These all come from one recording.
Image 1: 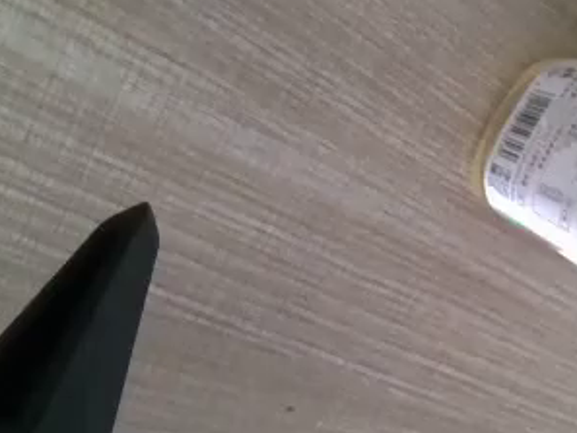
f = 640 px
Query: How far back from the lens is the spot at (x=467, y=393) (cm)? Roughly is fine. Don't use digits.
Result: twenty-seven centimetres
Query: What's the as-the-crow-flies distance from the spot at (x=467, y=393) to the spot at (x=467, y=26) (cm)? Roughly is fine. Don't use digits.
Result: sixteen centimetres
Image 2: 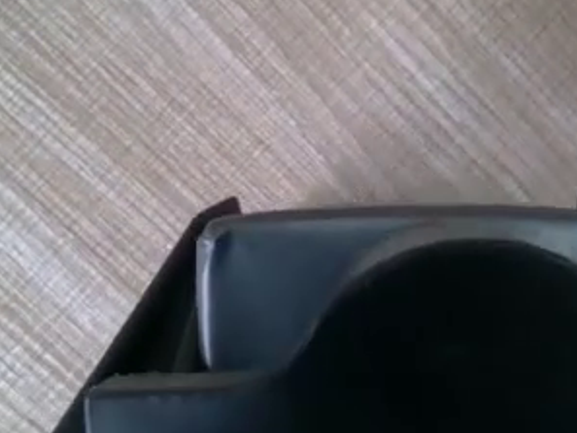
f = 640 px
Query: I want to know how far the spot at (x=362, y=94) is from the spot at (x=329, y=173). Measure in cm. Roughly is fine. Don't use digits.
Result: two centimetres
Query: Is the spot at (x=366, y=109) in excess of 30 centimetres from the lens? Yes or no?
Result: no
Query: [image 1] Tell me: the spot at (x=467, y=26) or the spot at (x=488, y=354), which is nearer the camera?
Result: the spot at (x=467, y=26)
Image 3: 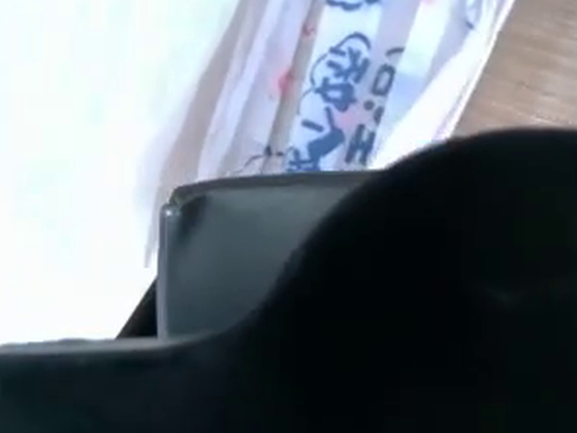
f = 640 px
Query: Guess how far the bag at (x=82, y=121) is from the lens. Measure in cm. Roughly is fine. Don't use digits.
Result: thirty-one centimetres
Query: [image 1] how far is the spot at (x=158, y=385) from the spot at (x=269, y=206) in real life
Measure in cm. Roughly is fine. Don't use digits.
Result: eight centimetres
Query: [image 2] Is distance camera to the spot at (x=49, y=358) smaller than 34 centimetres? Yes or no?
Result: yes
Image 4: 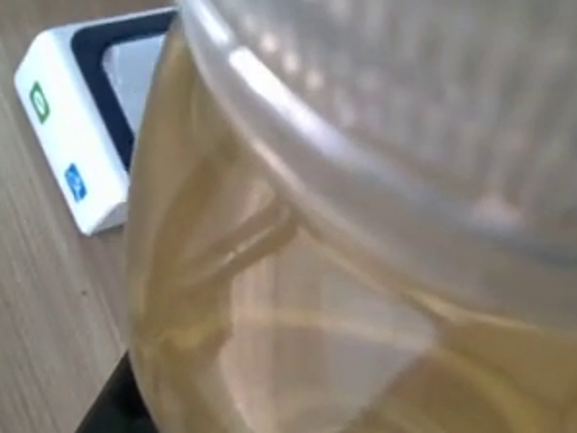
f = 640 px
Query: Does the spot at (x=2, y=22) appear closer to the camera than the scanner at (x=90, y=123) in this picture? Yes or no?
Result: no
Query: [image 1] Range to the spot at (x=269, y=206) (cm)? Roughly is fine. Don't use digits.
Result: twenty-two centimetres
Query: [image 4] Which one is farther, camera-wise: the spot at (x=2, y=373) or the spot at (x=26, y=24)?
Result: the spot at (x=26, y=24)
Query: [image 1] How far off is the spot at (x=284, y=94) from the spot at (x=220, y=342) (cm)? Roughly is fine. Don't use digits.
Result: nine centimetres
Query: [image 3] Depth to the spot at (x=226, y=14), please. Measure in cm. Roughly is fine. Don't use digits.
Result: thirty-seven centimetres
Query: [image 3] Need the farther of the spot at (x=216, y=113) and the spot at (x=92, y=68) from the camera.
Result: the spot at (x=216, y=113)
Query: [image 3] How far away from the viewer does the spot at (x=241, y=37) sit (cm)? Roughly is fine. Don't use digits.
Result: thirty-seven centimetres
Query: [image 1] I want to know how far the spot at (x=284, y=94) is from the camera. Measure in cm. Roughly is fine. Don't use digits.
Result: twenty-one centimetres
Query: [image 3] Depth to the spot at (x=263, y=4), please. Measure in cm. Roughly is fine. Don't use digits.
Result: thirty-seven centimetres
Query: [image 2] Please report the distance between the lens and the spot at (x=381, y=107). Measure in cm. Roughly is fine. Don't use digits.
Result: seventeen centimetres
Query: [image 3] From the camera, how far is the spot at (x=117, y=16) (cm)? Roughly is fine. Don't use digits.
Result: thirty centimetres
